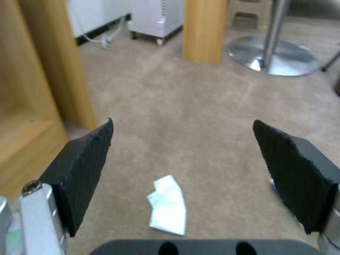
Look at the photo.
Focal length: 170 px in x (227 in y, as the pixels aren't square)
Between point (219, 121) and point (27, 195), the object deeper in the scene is point (219, 121).
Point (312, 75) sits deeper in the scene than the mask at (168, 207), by 51.9 cm.
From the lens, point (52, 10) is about 48.5 cm away.
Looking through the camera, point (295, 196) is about 9.0 cm away.
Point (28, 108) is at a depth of 60.7 cm.
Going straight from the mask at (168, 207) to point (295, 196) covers 40.4 cm.
